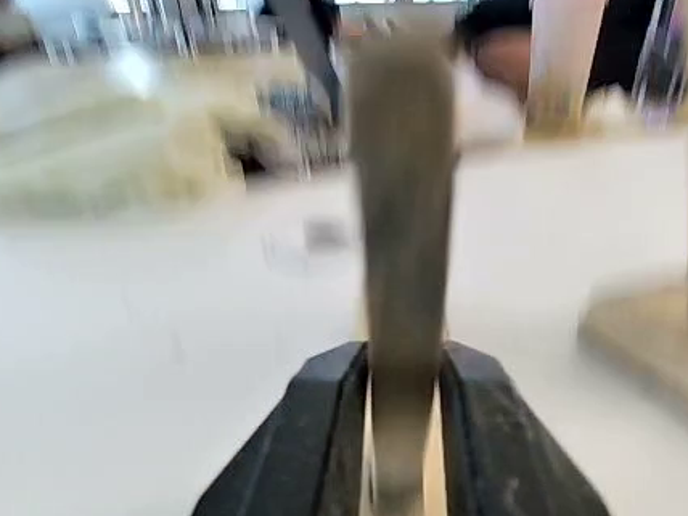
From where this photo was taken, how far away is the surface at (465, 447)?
Along the camera's viewing axis, the surface at (465, 447) is 6.2 cm out.
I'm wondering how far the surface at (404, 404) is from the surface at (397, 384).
The direct distance between the surface at (397, 384) and the surface at (404, 404) works out to 0.4 cm.
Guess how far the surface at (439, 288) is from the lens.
The range from the camera to the surface at (439, 288) is 7.7 cm.
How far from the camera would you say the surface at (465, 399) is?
Measured from the camera, the surface at (465, 399) is 7.0 cm away.
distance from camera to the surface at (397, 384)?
The z-distance from the camera to the surface at (397, 384) is 8.3 cm.
